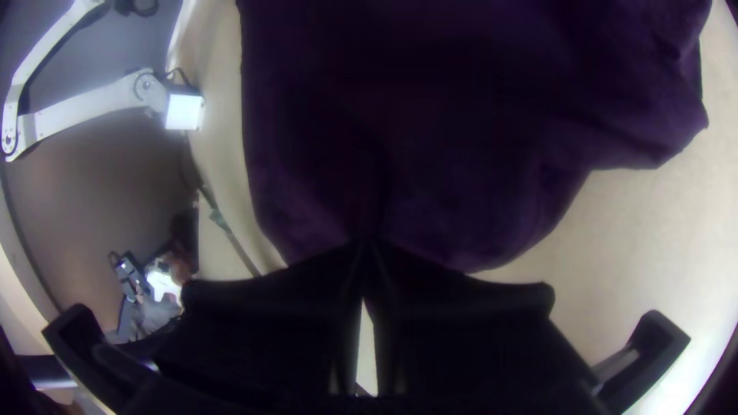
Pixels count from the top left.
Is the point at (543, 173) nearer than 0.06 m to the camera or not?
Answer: no
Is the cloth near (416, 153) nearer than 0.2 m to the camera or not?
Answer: yes
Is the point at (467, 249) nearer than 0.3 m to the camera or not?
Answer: yes
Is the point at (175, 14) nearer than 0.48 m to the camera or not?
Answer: no
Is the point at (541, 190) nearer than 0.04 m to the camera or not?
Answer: no
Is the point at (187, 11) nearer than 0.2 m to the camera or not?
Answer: no
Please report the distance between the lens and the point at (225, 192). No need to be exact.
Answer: 0.29 m
